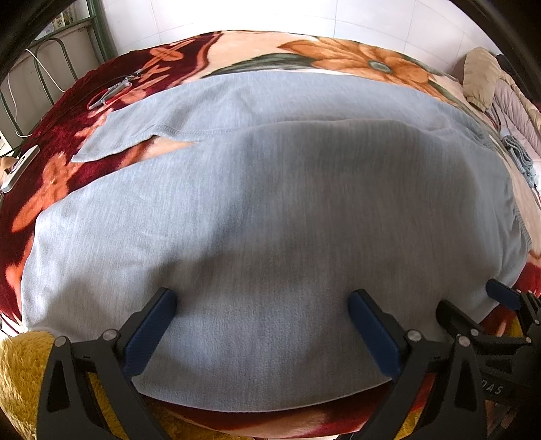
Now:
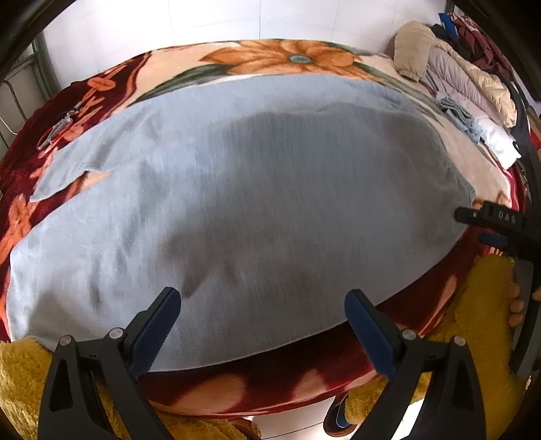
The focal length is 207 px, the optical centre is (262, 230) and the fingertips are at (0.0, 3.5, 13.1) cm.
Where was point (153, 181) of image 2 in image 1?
[262, 165]
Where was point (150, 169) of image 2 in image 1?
[257, 149]
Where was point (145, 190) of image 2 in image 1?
[254, 176]
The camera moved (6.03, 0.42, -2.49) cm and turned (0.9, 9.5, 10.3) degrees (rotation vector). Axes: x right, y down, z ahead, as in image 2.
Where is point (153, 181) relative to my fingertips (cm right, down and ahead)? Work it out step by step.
In image 1: (262, 165)
Lens distortion: too large to triangulate
Depth by eye ~ 14.5 cm
Right of the camera ~ -8.6 cm
Down from the camera ~ -3.9 cm
From the fingertips = (right, down, depth) - fingertips = (-8.6, -3.9, 14.5) - (0.0, 3.5, 13.1) = (-8.6, -7.4, 1.4) cm
Between the fingers? no
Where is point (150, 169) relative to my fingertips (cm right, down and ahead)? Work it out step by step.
In image 1: (257, 149)
Lens distortion: too large to triangulate
Depth by eye ~ 14.5 cm
Right of the camera ~ -9.0 cm
Down from the camera ~ -5.0 cm
From the fingertips = (right, down, depth) - fingertips = (-9.0, -5.0, 14.5) - (0.0, 3.5, 13.1) = (-9.0, -8.5, 1.4) cm
Between the fingers? no
